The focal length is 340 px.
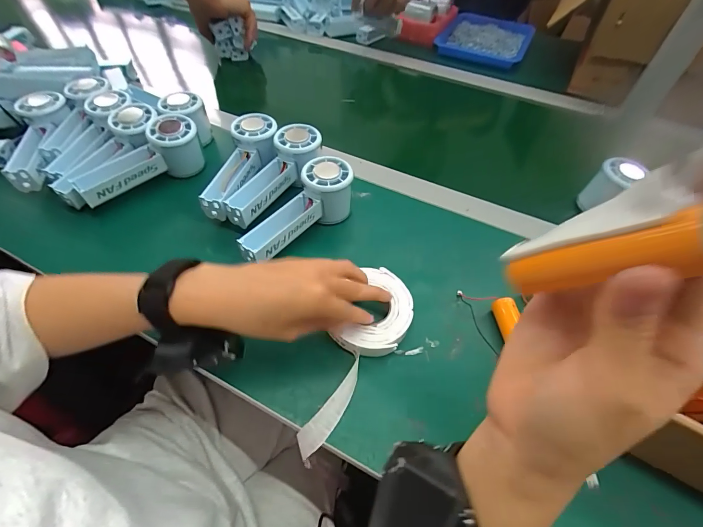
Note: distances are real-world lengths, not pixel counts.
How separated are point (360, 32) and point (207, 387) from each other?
719 mm

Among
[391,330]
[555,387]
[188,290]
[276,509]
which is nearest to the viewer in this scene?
[555,387]

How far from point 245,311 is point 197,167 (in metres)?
0.296

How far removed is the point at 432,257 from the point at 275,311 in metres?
0.205

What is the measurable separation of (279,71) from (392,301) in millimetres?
760

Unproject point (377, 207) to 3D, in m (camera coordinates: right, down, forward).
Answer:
(0.033, -0.070, 0.435)

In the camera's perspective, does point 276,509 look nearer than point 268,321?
No

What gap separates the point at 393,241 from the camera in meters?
0.404

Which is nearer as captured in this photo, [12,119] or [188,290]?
[188,290]

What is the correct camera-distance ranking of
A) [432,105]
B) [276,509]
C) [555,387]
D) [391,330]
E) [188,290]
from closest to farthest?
[555,387] < [188,290] < [391,330] < [276,509] < [432,105]

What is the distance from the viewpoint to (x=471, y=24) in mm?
777

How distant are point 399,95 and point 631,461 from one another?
0.763 meters

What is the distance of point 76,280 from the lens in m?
0.279

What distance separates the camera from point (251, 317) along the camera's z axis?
0.251 meters

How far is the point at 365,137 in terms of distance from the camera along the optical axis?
0.972 meters

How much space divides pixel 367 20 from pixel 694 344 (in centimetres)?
75.0

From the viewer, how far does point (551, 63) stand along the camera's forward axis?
729 mm

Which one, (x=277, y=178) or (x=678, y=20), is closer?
(x=277, y=178)

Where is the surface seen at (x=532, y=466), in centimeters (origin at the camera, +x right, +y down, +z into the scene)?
(7.9, 8.8, 15.0)

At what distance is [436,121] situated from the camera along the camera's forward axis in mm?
843

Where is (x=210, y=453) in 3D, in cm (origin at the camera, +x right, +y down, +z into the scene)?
(-15.9, 21.4, 38.6)

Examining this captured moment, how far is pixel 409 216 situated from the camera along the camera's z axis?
424mm

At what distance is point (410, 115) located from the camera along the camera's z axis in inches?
33.13
